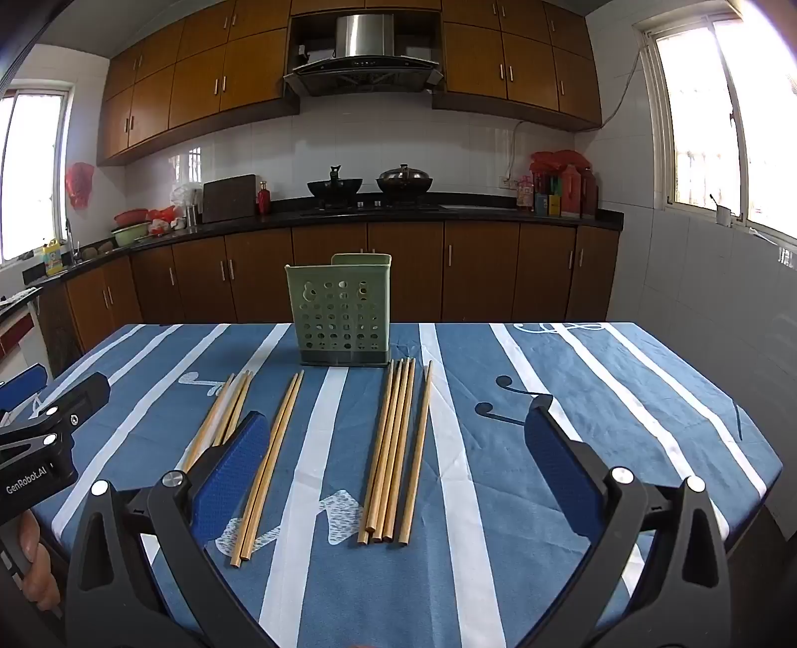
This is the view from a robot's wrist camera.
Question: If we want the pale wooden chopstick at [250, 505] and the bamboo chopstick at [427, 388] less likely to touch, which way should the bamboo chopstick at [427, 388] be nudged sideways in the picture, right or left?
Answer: right

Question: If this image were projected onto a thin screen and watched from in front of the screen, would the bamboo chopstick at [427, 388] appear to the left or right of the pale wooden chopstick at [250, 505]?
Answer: right

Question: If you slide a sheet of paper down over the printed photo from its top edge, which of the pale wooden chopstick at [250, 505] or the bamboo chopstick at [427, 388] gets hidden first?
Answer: the bamboo chopstick

